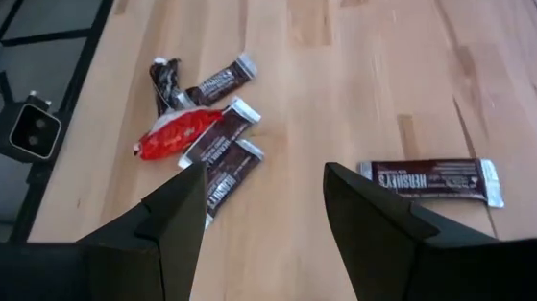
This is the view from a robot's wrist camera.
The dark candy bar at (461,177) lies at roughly 0.208 m from the camera.
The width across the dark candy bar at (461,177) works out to 0.026 m.
